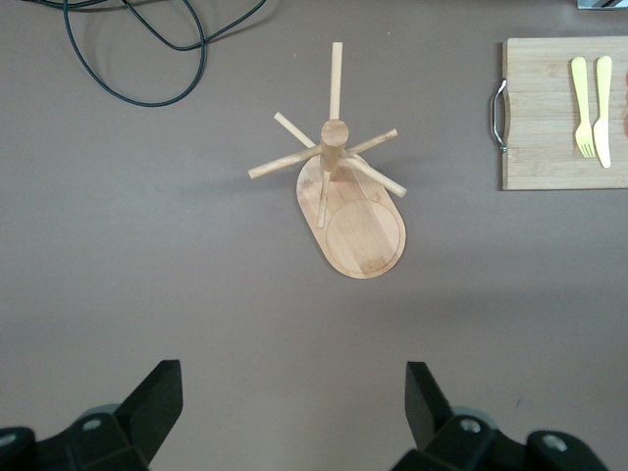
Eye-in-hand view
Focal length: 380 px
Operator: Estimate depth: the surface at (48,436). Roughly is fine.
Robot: It's 64 centimeters away.
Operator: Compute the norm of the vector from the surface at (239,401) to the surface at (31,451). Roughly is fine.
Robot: Best guess: 58 centimeters.
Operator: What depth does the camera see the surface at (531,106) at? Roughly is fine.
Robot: Around 60 centimeters.
